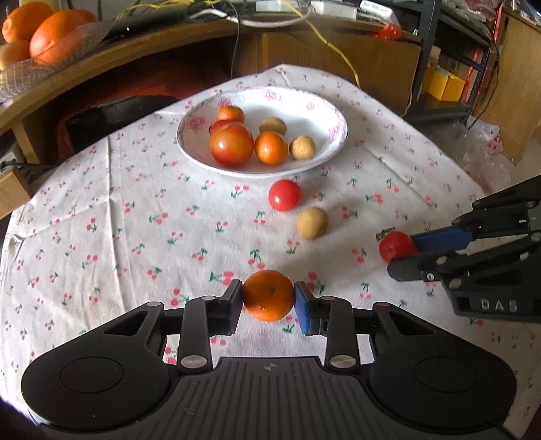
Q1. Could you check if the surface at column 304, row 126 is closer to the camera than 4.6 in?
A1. No.

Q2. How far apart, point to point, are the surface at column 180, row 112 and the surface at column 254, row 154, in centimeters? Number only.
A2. 16.5

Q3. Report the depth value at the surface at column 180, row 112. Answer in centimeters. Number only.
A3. 31.8

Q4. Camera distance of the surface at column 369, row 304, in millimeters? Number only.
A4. 166

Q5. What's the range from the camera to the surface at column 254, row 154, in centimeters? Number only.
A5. 24.2

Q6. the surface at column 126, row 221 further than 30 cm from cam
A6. No.

